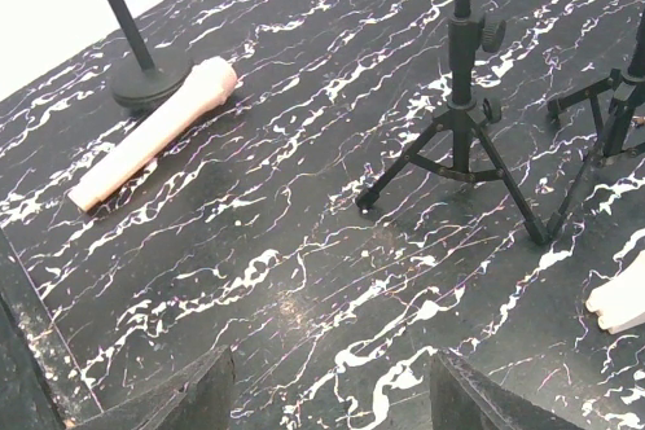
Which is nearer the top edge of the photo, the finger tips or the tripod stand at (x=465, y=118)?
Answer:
the tripod stand at (x=465, y=118)
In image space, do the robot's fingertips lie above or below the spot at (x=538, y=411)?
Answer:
above
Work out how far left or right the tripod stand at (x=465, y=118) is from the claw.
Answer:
right by 10.1 centimetres
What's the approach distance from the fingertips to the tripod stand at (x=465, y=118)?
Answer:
27.3 centimetres
